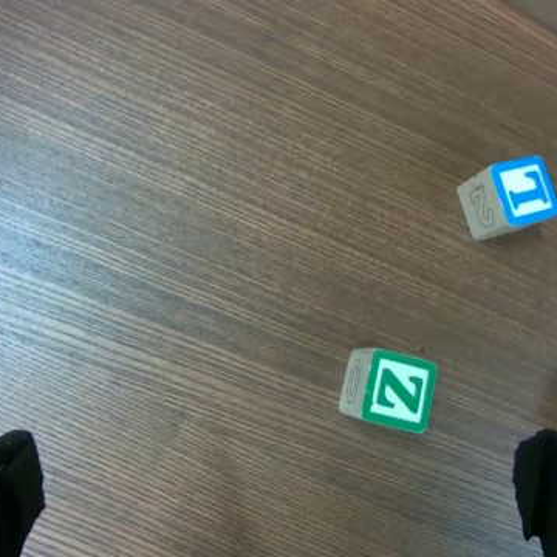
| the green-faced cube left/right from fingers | Right 42 mm |
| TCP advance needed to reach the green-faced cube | 96 mm |
